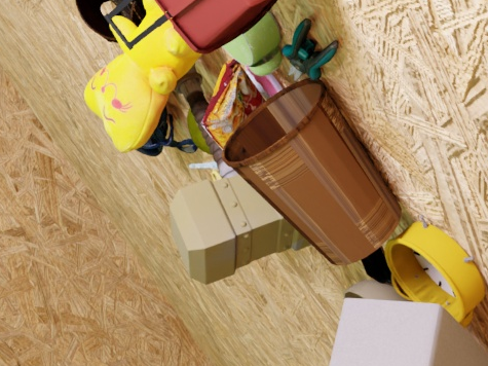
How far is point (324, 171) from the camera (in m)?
0.940
